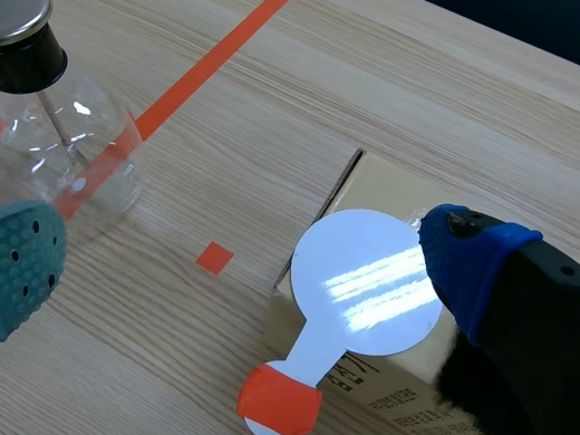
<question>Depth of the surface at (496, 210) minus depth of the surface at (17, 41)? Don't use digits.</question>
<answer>sixteen centimetres</answer>
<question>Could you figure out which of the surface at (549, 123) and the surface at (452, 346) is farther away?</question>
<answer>the surface at (549, 123)</answer>
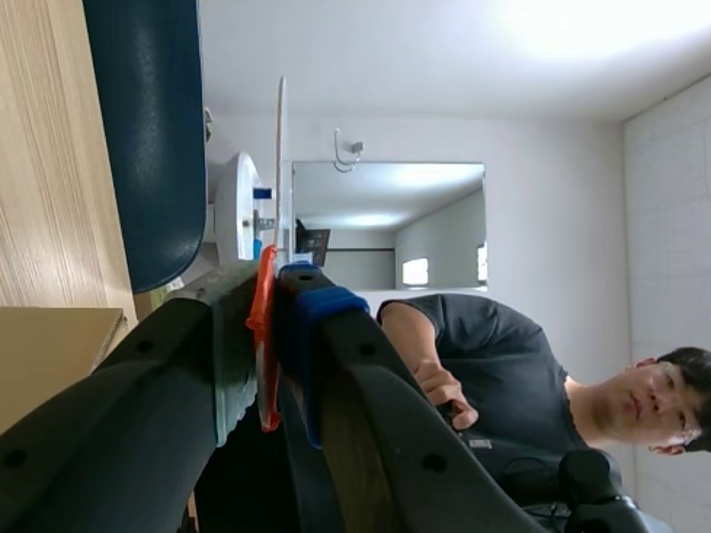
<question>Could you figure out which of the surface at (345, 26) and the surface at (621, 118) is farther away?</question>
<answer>the surface at (621, 118)</answer>
